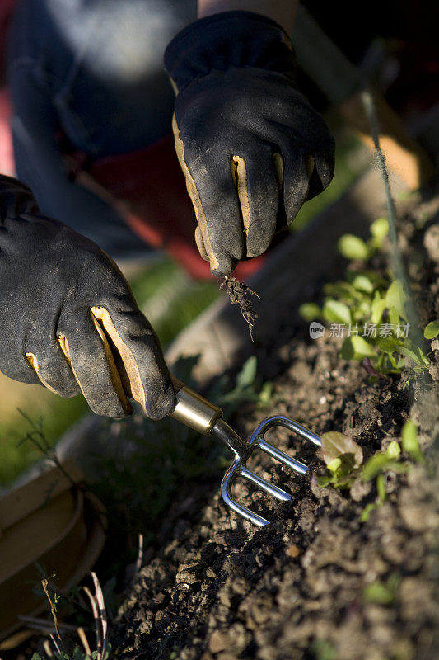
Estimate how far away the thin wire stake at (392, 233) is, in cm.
83.3
